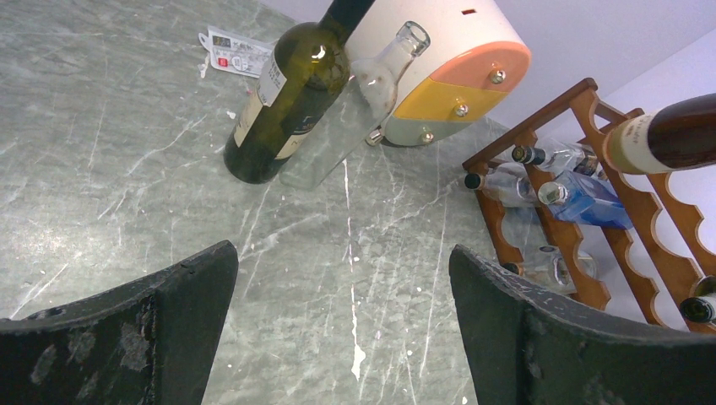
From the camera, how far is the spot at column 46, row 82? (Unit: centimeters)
38.1 cm

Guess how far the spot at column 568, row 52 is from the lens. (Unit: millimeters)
787 mm

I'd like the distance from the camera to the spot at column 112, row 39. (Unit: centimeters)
44.7 cm

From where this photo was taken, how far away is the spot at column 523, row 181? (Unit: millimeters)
696 mm

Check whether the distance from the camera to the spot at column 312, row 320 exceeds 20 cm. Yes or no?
Yes

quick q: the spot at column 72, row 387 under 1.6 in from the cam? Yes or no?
No

